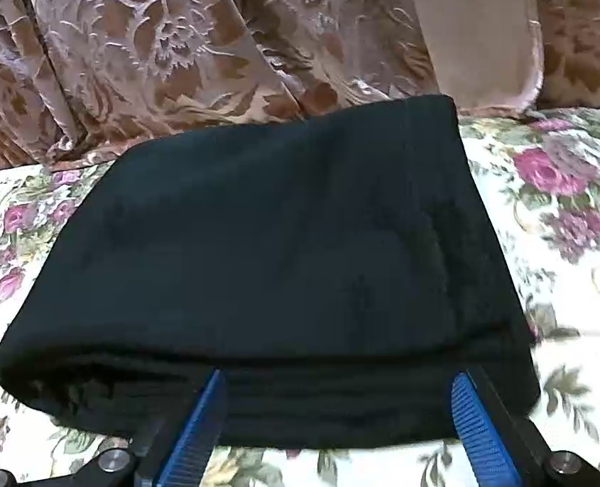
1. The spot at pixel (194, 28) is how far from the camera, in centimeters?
39.0 centimeters
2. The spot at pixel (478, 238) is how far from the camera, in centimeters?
18.7 centimeters
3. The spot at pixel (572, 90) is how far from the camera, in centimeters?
38.9 centimeters
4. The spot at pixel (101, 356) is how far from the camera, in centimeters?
18.9 centimeters
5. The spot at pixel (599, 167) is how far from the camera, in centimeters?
29.9 centimeters
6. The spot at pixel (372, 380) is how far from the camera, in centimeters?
17.1 centimeters
